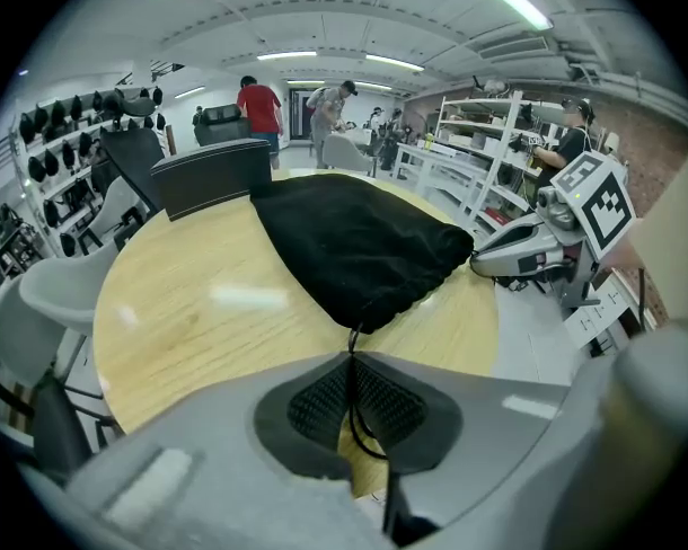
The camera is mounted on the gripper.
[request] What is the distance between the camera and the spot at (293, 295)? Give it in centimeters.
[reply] Estimated at 14.4 cm.
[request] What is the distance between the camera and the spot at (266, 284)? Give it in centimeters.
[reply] Estimated at 14.9 cm.
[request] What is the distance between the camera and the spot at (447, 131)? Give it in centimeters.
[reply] Estimated at 247.6 cm.
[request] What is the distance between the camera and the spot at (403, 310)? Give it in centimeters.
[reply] Estimated at 14.0 cm.
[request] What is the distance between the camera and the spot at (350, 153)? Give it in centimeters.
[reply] Estimated at 118.8 cm.
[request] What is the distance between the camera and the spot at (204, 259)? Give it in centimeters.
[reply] Estimated at 16.2 cm.
